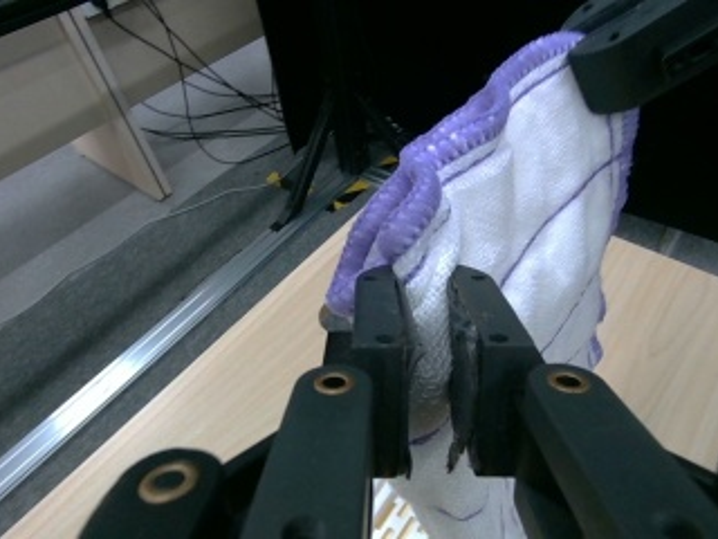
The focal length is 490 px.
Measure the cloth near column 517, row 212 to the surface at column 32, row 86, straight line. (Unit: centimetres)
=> It comes to 151.1 centimetres.
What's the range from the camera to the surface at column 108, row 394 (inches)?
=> Looks like 46.1 inches.
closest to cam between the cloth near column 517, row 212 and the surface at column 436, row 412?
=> Going with the surface at column 436, row 412.
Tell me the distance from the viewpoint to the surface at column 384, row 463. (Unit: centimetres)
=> About 7.8 centimetres.
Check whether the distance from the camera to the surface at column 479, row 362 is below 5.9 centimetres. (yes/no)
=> no
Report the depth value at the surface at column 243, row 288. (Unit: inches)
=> The depth is 53.8 inches.
